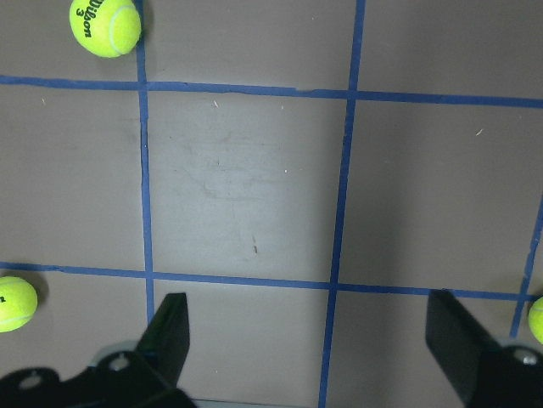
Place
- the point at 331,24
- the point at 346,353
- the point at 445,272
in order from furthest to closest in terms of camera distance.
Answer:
1. the point at 346,353
2. the point at 445,272
3. the point at 331,24

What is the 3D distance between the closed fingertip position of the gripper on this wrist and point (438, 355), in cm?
5.1

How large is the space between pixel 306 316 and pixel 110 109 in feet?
1.16

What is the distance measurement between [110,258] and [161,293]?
0.260 feet

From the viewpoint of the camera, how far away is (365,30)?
16.86 inches

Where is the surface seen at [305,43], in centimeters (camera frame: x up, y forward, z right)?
(17.4, 43.5, 2.9)

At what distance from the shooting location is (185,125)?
0.46m

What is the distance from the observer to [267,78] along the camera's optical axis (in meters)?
0.45

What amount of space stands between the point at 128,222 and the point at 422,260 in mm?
370

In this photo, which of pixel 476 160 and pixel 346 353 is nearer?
pixel 476 160

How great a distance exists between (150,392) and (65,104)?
18.33 inches

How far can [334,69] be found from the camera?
44.0 cm

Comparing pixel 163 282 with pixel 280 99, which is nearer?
pixel 280 99

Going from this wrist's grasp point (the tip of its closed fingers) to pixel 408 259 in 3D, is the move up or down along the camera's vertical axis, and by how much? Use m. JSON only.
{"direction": "down", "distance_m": 0.032}

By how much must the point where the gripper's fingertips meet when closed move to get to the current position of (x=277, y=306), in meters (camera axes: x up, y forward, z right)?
(-0.097, 0.361, -0.012)

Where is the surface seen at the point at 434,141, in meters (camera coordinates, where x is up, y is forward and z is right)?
(0.070, 0.456, 0.180)

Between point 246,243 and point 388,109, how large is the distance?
0.23 meters

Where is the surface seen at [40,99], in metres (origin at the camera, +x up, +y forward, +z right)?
(0.121, 0.461, -0.278)

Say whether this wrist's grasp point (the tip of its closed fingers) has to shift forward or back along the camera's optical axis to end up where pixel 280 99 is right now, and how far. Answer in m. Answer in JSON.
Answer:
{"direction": "forward", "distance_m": 0.292}

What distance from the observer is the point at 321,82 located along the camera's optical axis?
0.45 metres

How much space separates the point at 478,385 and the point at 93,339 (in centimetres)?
57.1

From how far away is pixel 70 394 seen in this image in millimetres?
95

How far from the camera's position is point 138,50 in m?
0.44

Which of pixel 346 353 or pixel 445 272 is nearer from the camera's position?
pixel 445 272

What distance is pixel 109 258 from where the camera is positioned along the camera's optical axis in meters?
0.51

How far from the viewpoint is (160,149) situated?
1.548ft

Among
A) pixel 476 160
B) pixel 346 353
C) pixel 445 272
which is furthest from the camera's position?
pixel 346 353
